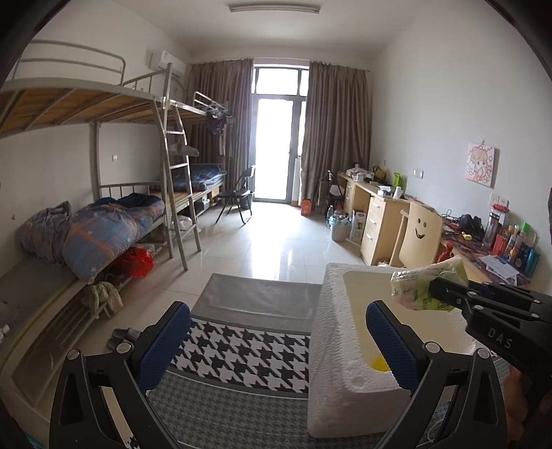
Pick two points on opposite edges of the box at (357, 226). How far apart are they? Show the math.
Real size ≈ 38.1 cm
Edges: (355, 242), (360, 211)
Apparent size = √((360 − 355)² + (242 − 211)²) = 31 px
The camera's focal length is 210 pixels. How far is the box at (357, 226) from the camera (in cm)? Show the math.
Distance from the camera = focal length × real size ÷ apparent size = 210 × 38.1 ÷ 31 = 258.1 cm
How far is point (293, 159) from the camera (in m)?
3.587
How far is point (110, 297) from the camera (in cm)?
110.5
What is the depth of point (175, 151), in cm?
166.9
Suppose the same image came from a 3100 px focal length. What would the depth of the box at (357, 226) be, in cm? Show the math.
Distance from the camera = focal length × real size ÷ apparent size = 3100 × 38.1 ÷ 31 = 3810.0 cm
